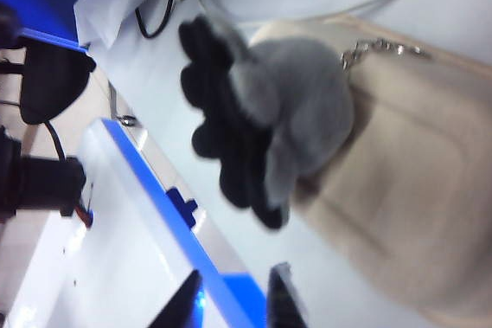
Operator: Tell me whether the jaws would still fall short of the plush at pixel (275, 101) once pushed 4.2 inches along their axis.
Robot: no
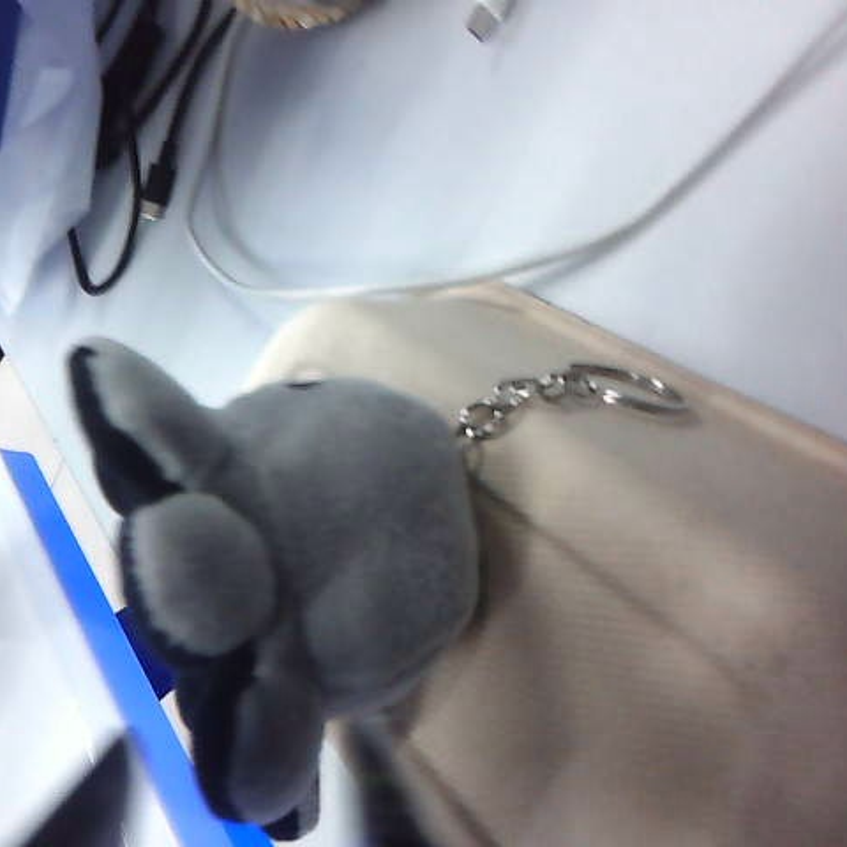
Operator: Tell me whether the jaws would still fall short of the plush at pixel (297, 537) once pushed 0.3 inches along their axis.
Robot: yes
